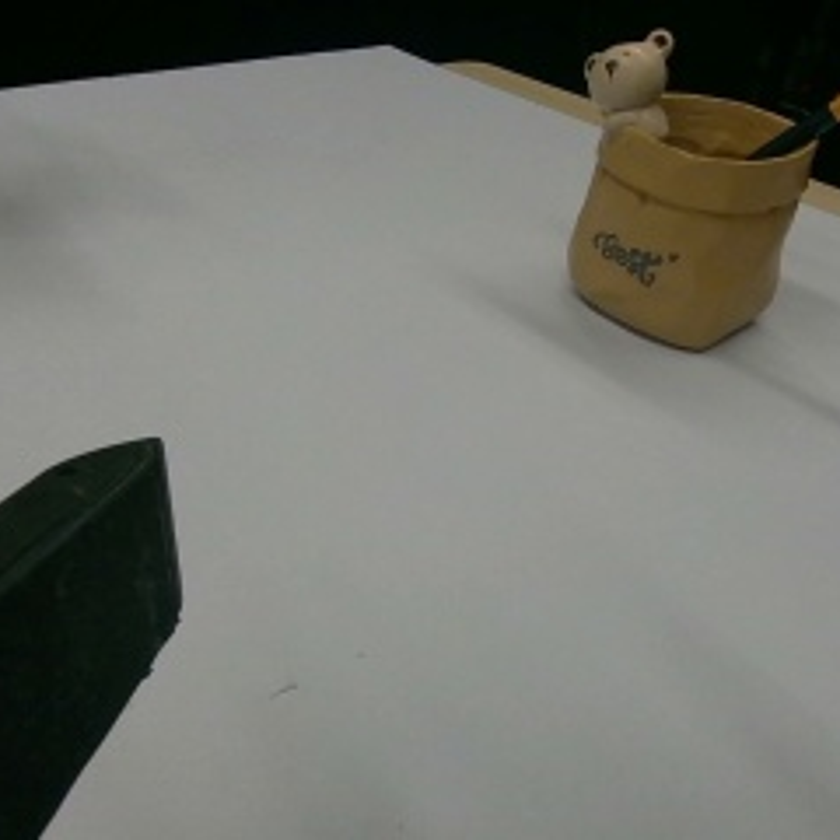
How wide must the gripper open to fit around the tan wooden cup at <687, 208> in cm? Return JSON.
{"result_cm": 7.4}
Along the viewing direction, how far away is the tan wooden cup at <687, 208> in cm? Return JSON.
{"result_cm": 26.6}
